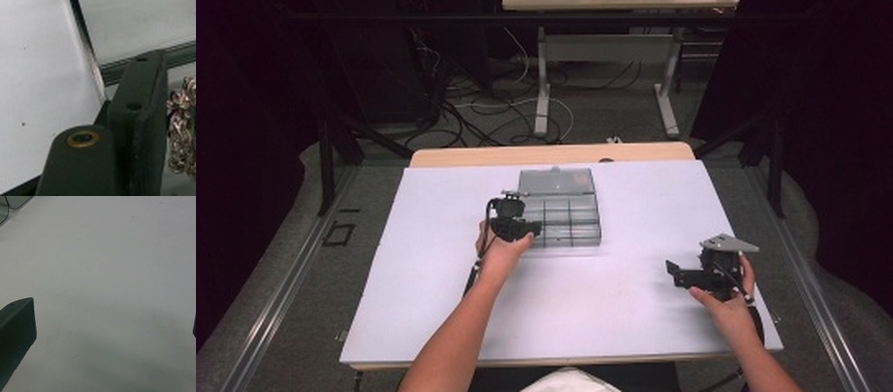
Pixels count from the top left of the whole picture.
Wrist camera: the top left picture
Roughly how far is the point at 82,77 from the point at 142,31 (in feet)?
0.098

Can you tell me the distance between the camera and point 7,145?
5.63 inches

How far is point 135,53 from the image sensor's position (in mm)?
148

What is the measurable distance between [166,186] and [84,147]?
2.73 inches

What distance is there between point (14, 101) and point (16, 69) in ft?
0.042

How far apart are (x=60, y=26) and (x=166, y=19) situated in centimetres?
4.2

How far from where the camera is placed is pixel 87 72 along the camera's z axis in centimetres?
14.9

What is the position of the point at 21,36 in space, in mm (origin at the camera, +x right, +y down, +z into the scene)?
(-28, -24, 156)

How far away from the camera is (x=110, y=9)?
15.5 centimetres

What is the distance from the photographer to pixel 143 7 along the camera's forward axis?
0.505 ft

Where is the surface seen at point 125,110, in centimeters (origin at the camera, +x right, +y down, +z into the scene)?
(0.6, 0.2, 7.7)

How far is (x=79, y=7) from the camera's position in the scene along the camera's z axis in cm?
10.7

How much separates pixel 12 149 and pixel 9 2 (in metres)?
0.060

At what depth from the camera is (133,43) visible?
0.490ft

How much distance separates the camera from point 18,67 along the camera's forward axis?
15.2cm

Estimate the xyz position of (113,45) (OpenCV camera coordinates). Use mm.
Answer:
(6, -21, 150)

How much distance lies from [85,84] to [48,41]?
0.023 m

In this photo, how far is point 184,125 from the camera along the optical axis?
9.3cm
